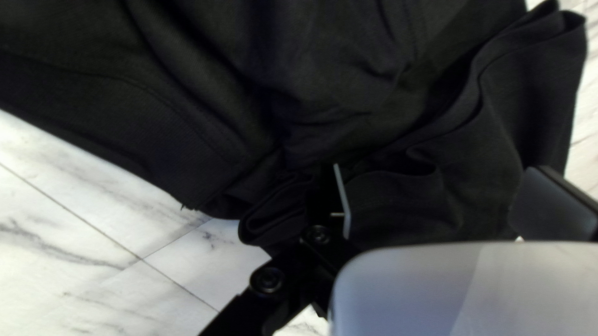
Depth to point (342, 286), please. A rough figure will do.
3 inches
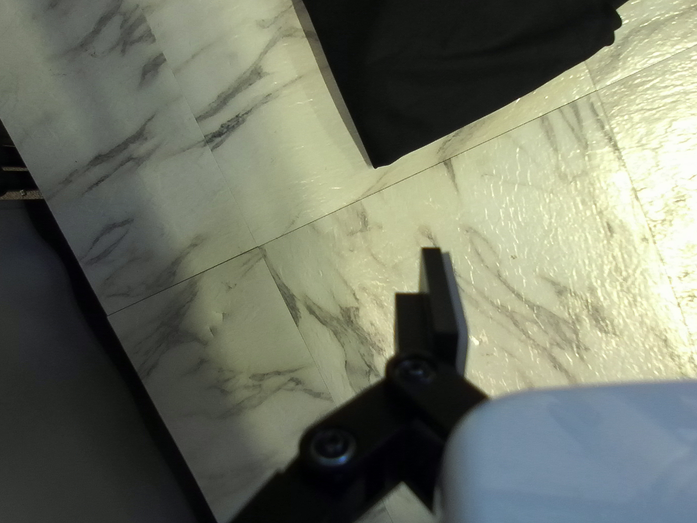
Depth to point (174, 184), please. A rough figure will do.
18 inches
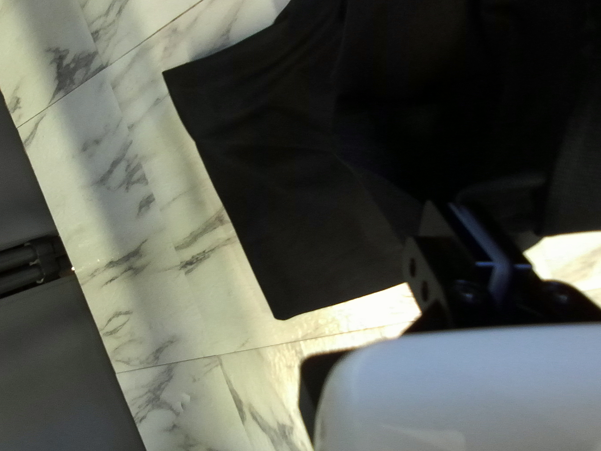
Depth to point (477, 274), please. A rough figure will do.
5 inches
